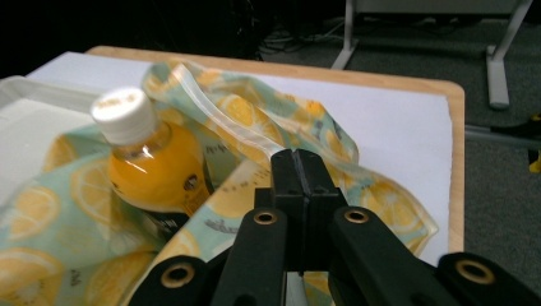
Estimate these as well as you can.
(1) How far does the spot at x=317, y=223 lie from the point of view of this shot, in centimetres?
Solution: 7.9 centimetres
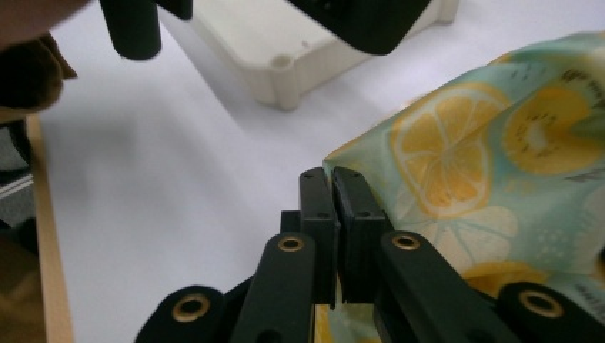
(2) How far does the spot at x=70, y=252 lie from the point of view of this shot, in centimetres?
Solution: 18.2 centimetres
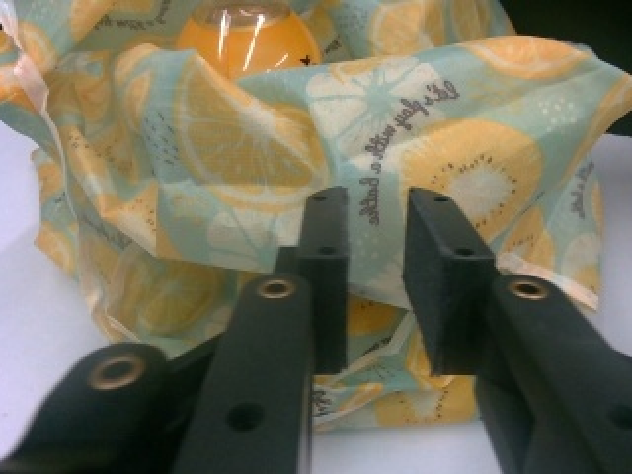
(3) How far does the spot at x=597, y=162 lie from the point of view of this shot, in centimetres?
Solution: 31.9 centimetres
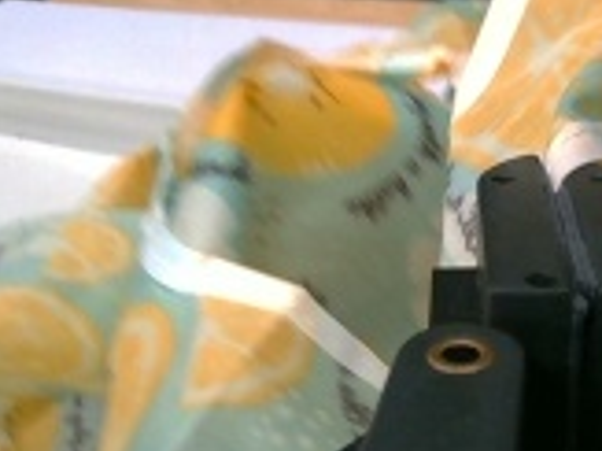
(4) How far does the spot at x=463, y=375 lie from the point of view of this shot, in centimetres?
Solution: 6.8 centimetres
